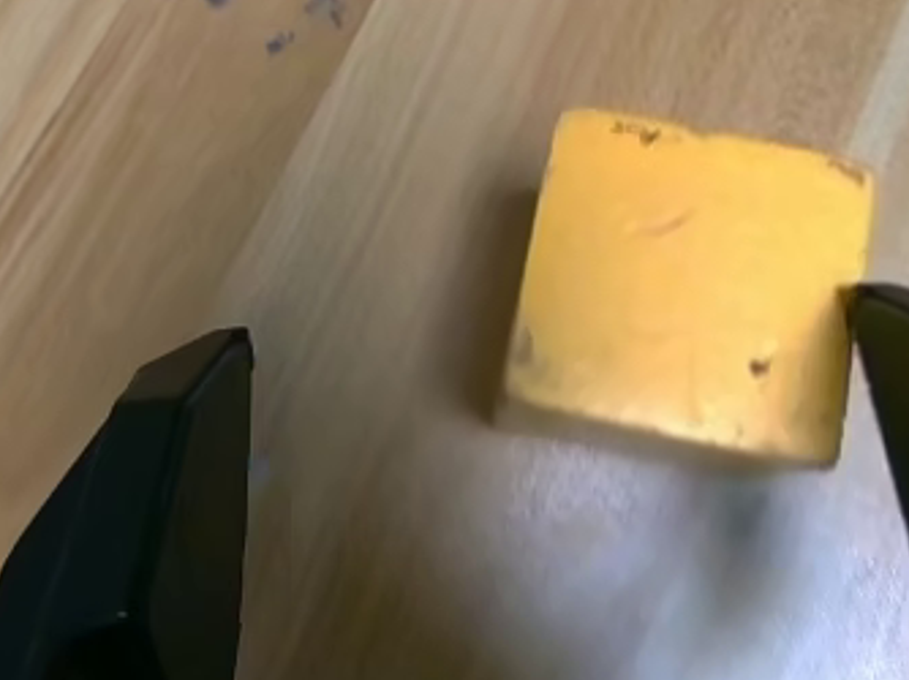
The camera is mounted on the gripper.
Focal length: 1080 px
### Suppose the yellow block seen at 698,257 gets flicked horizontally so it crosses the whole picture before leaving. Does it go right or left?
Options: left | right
left

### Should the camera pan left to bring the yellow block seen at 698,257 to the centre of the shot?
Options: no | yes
no

